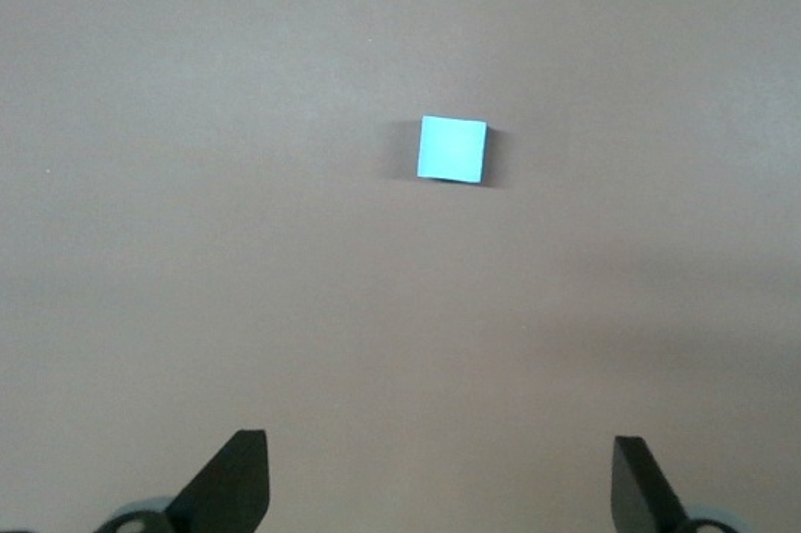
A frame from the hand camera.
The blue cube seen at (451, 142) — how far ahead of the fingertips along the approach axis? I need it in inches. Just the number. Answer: 15.9
